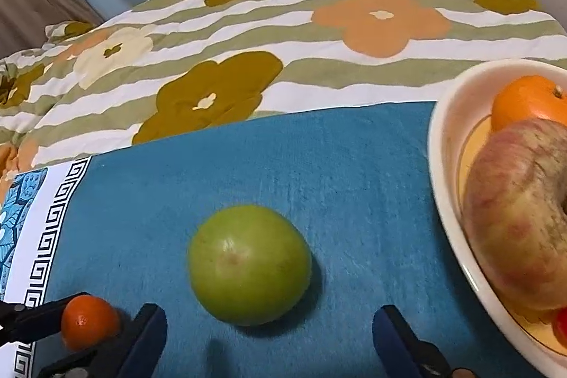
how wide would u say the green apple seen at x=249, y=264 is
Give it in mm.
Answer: I'd estimate 49 mm.
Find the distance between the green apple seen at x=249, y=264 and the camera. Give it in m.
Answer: I'd say 0.117 m.
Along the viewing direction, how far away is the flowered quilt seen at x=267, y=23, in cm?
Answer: Close to 60.7 cm.
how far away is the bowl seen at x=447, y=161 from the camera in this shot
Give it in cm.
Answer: The depth is 13.6 cm.
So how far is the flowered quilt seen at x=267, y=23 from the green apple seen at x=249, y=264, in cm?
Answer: My estimate is 66.8 cm.
